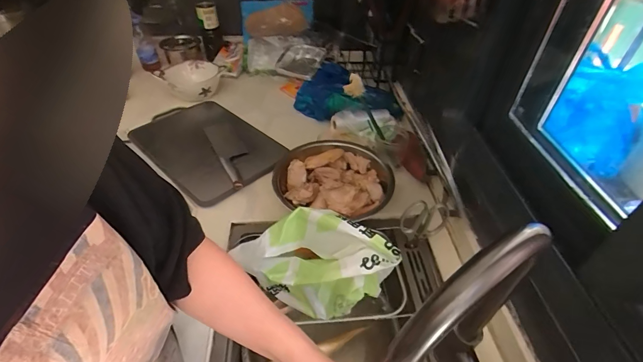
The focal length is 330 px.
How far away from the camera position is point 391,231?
0.768m

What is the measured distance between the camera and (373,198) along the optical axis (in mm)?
737

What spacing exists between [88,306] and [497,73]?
104.9 cm

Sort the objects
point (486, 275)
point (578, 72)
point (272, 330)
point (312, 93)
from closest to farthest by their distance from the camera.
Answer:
point (486, 275)
point (272, 330)
point (578, 72)
point (312, 93)

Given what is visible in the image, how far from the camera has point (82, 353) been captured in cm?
24.5

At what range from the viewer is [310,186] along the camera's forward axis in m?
0.721

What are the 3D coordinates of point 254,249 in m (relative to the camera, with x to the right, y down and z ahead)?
(-0.127, 0.129, 0.621)

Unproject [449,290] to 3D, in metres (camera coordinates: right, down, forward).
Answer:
(0.102, 0.087, 0.264)

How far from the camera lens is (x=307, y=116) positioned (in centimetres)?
107.7

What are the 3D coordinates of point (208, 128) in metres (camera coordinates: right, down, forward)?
(-0.338, -0.156, 0.989)

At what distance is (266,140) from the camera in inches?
38.35

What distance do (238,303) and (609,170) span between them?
679 mm

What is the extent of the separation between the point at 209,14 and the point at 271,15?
9.02 inches

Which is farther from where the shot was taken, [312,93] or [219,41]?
[219,41]

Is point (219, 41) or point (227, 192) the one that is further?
point (219, 41)

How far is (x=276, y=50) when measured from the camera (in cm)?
120.0

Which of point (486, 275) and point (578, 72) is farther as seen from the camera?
point (578, 72)

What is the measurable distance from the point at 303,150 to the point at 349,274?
16.18 inches

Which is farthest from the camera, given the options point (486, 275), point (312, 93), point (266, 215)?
point (312, 93)

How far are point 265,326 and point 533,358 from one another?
0.429m

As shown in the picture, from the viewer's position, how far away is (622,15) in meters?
0.667

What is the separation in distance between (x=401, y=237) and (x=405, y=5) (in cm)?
61.2

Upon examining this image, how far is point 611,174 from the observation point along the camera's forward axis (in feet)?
1.994
